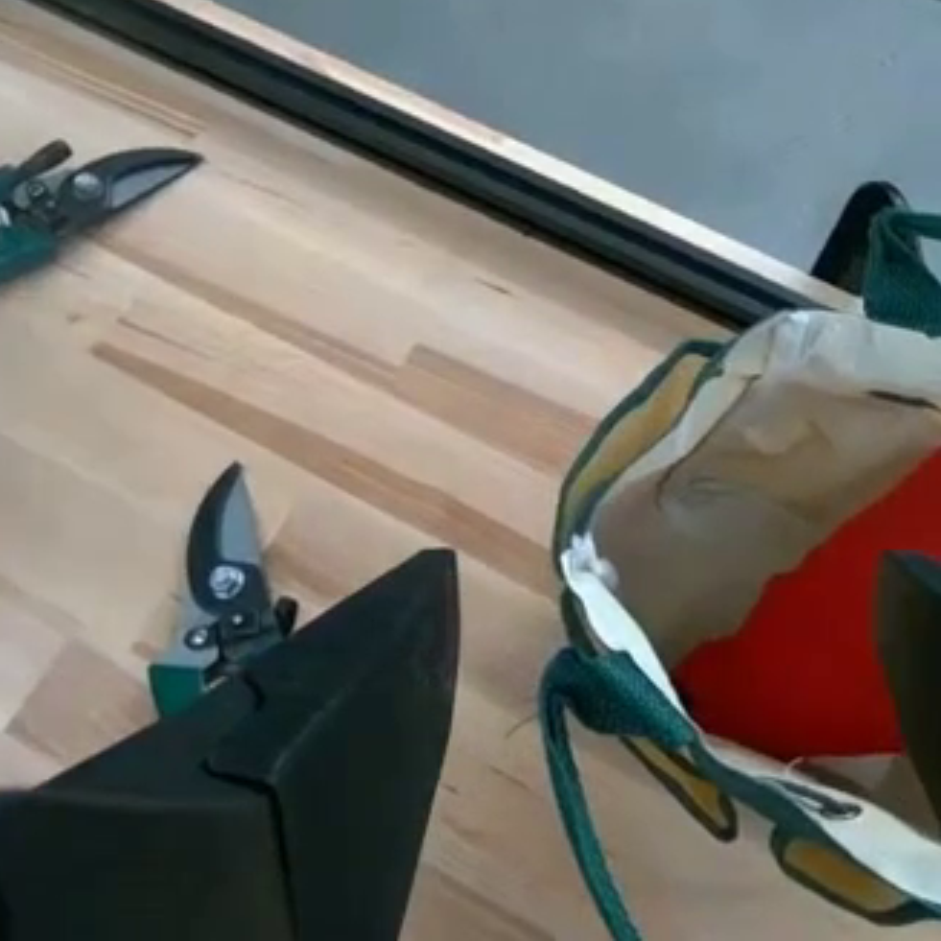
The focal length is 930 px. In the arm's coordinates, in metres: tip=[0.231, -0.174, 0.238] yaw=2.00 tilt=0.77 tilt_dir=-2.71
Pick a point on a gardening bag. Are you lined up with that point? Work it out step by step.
Gardening bag: at (772, 427)
Spot straight below the gripper: (641, 696)
Gap right in the image ~ 0.048 m
Gap up in the image ~ 0.096 m
Image right, in the arm's axes = (cos(yaw), sin(yaw)) = (cos(2.00), sin(2.00)) = (-0.416, 0.909)
Image up, in the arm's axes = (-sin(yaw), cos(yaw)) = (-0.909, -0.416)
Move = gap right * image right + gap up * image up = 0.048 * (-0.416, 0.909) + 0.096 * (-0.909, -0.416) = (-0.107, 0.004) m
New position = tip + move = (0.231, -0.174) + (-0.107, 0.004) = (0.124, -0.170) m
Length of the move = sqrt((-0.107)**2 + 0.004**2) = 0.107 m
Lined up (within 0.02 m)? 0.107 >= 0.02, so no
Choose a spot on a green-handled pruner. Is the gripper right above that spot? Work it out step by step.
Green-handled pruner: at (38, 208)
Spot straight below the gripper: (641, 696)
Gap right in the image ~ -0.250 m
Gap up in the image ~ 0.215 m
Image right, in the arm's axes = (cos(yaw), sin(yaw)) = (cos(2.00), sin(2.00)) = (-0.416, 0.909)
Image up, in the arm's axes = (-sin(yaw), cos(yaw)) = (-0.909, -0.416)
Move = gap right * image right + gap up * image up = -0.250 * (-0.416, 0.909) + 0.215 * (-0.909, -0.416) = (-0.091, -0.317) m
New position = tip + move = (0.231, -0.174) + (-0.091, -0.317) = (0.140, -0.491) m
Length of the move = sqrt((-0.091)**2 + (-0.317)**2) = 0.330 m
Lined up (within 0.02 m)? 0.330 >= 0.02, so no
